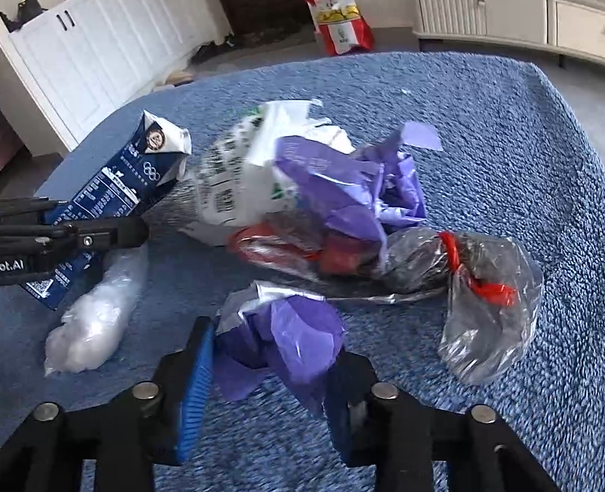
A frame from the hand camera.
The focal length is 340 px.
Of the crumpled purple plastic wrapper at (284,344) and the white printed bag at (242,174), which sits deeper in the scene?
The white printed bag.
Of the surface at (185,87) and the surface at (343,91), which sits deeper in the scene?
The surface at (185,87).
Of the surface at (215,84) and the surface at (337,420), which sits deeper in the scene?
The surface at (215,84).
